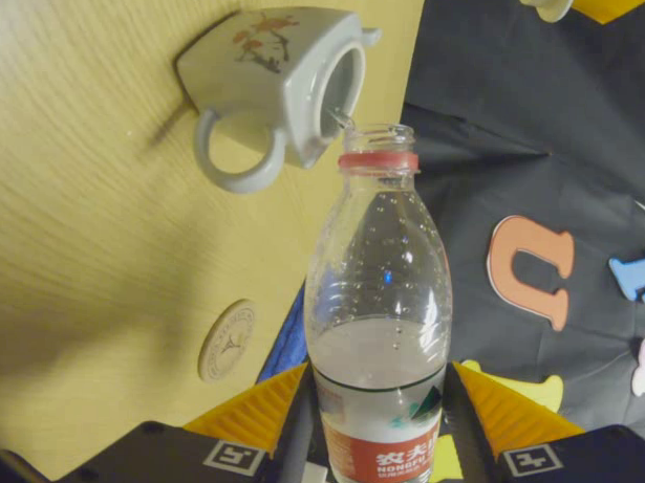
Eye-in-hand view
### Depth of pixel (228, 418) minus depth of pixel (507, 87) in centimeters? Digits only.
-66.7

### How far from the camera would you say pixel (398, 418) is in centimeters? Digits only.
10.6

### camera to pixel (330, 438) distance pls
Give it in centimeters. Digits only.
12.4

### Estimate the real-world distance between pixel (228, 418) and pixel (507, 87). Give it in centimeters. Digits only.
103.8

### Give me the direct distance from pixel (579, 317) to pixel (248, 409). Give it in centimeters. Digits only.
96.6

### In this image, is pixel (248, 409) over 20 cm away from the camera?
No

